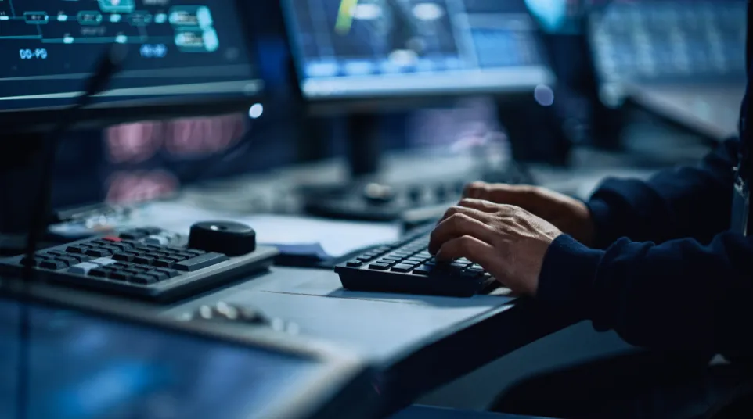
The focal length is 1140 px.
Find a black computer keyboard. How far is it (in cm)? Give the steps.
Location: (413, 271)
Endpoints: (336, 266), (495, 281)
Size in pixels = √((495 − 336)² + (281 − 266)²) = 160 px
True size ≈ 14.8 cm
Depth = focal length × true size ÷ size in pixels = 1140 × 14.8 ÷ 160 = 105.5 cm
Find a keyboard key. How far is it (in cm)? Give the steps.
Location: (200, 262)
Endpoints: (173, 267), (227, 256)
Size in pixels = √((227 − 173)² + (267 − 256)²) = 55 px
True size ≈ 5.1 cm
Depth = focal length × true size ÷ size in pixels = 1140 × 5.1 ÷ 55 = 105.7 cm
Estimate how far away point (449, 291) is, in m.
1.039
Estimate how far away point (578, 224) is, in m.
1.281
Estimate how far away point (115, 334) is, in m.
0.819
